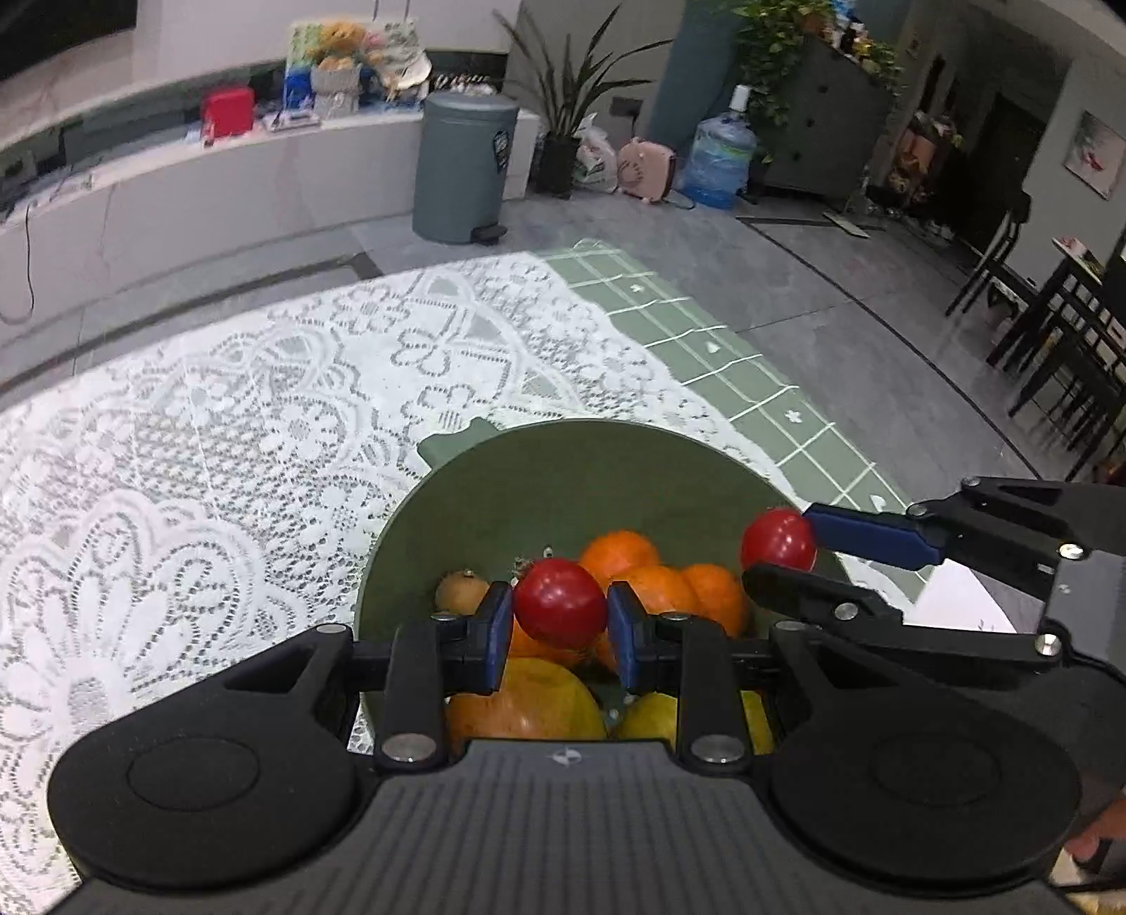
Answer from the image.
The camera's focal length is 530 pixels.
Comparing the red tomato at (557, 598) with the grey bin at (466, 131), the longer one in reality is the grey bin.
In distance from the camera, the grey bin at (466, 131) compared with the red tomato at (557, 598) is farther.
To get the larger yellow-orange fruit at (541, 700) to the position of the red tomato at (557, 598), move it in camera terms 1 cm right, 5 cm up and 3 cm back.
The vertical direction in the picture that takes the grey bin at (466, 131) to the red tomato at (557, 598) is down.
